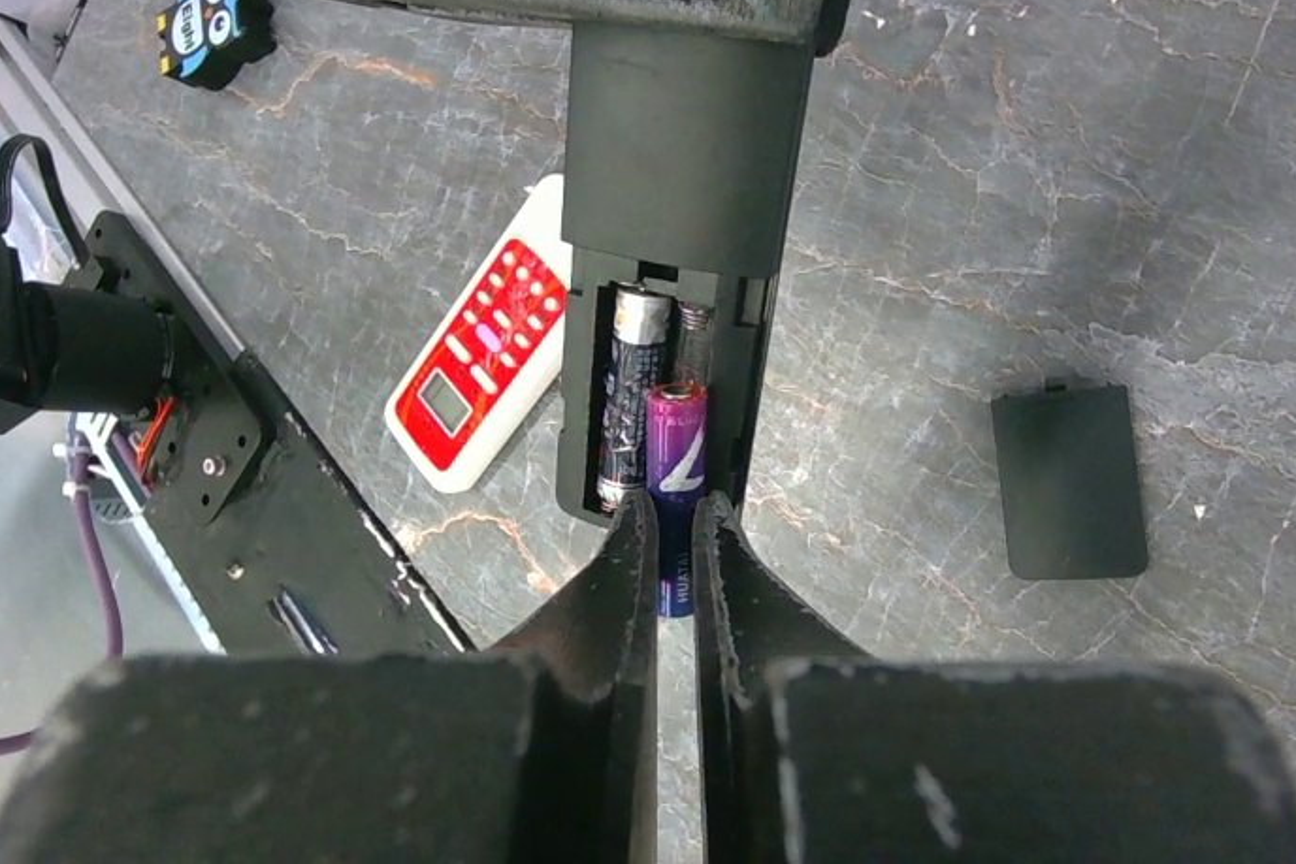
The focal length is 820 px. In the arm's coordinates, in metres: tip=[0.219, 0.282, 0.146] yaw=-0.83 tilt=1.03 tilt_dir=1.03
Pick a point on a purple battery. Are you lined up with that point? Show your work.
Purple battery: pixel (679, 401)
Spot straight below the gripper: (863, 493)
Offset right in the image ≈ 0.007 m (as if seen from straight overhead; perspective puts the point's pixel left of the landing spot)
Offset up in the image ≈ 0.018 m
Image right, in the arm's axes = (cos(yaw), sin(yaw)) = (cos(-0.83), sin(-0.83)) = (0.675, -0.738)
Image up, in the arm's axes = (-sin(yaw), cos(yaw)) = (0.738, 0.675)
Move = offset right × image right + offset up × image up = 0.007 × (0.675, -0.738) + 0.018 × (0.738, 0.675) = (0.018, 0.007) m
New position = tip + move = (0.219, 0.282) + (0.018, 0.007) = (0.237, 0.289) m
Length of the move = √(0.018² + 0.007²) = 0.019 m
Lined up (within 0.02 m)? 0.019 < 0.02, so yes
